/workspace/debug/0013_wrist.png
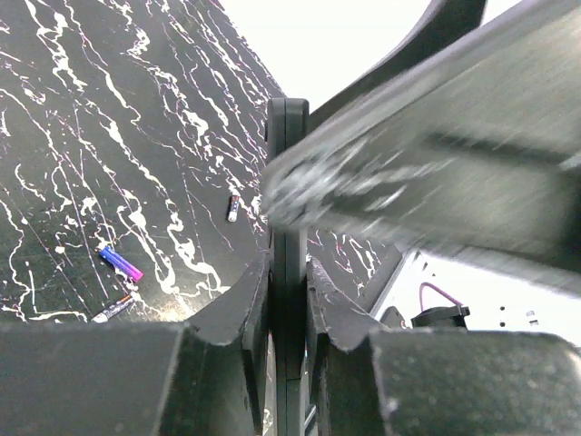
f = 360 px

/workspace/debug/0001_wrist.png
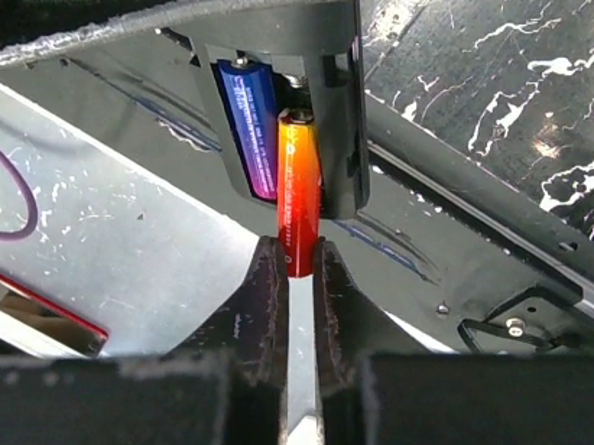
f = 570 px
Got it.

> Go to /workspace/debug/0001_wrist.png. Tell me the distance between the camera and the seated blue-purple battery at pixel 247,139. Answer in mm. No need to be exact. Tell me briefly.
It's 128 mm away.
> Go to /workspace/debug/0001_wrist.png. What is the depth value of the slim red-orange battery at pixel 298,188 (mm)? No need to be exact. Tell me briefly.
Looks like 130 mm.
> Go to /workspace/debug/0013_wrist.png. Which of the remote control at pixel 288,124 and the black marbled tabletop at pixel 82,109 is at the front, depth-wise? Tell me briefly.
The nearer one is the remote control.
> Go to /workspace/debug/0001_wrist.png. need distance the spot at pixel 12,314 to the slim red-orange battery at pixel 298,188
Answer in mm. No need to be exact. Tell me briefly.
Around 647 mm, point to point.
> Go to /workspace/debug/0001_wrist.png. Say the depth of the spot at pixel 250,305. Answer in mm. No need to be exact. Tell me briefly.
The camera is 100 mm from the spot at pixel 250,305.
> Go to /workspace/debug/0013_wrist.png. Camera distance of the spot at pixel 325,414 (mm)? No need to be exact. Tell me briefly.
About 71 mm from the camera.
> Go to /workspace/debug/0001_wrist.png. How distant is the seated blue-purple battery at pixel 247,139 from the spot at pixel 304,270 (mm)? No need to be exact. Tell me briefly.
The distance is about 36 mm.
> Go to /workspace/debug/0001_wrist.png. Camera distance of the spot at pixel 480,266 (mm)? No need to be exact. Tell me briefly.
The depth is 400 mm.
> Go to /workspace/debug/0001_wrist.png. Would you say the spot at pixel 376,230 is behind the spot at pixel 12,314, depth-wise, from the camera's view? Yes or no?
No
